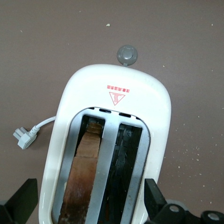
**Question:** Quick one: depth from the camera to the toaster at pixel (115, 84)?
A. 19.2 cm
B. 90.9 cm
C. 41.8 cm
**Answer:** A. 19.2 cm

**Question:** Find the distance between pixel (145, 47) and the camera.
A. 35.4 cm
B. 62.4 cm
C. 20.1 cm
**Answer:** A. 35.4 cm

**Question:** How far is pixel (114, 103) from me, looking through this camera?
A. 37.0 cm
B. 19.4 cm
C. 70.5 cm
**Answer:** B. 19.4 cm

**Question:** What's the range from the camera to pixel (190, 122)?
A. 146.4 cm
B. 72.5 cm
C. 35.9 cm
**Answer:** C. 35.9 cm

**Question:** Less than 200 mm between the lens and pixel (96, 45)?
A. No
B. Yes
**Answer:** A. No

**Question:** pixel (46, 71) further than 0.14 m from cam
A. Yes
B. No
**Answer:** A. Yes

